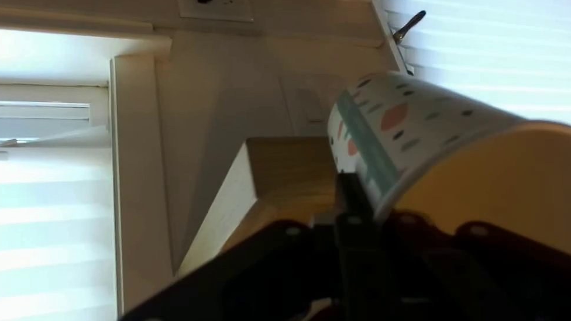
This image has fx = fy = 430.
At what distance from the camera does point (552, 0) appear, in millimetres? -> The camera is 1333 millimetres from point (552, 0).
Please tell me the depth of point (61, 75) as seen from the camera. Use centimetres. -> 62.7 centimetres from the camera.
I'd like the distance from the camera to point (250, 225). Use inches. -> Roughly 10.6 inches from the viewpoint.
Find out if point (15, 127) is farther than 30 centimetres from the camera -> Yes.
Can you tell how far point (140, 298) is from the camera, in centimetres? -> It's about 47.9 centimetres away.
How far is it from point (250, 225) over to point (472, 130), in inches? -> The distance is about 6.6 inches.
